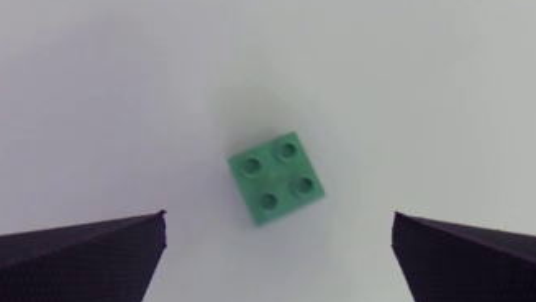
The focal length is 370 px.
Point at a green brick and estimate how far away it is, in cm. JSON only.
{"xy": [274, 176], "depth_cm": 15.9}
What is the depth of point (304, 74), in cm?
18.8
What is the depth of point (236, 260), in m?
0.158
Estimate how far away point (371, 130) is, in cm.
18.2
